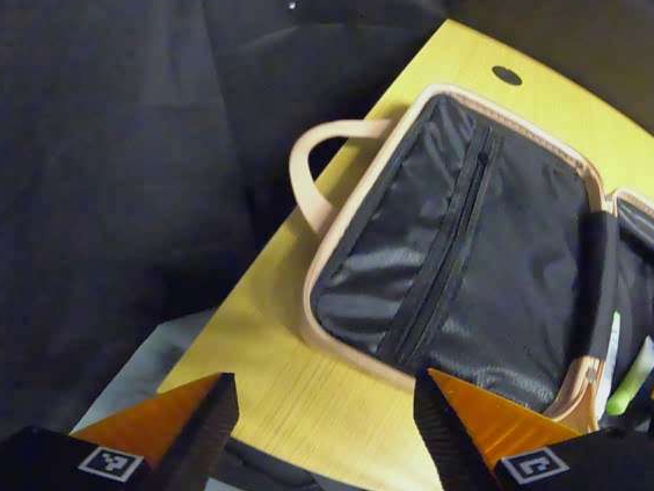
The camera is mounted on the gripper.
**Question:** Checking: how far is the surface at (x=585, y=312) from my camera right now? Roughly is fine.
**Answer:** 247 millimetres or so.

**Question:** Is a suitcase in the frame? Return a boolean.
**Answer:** true

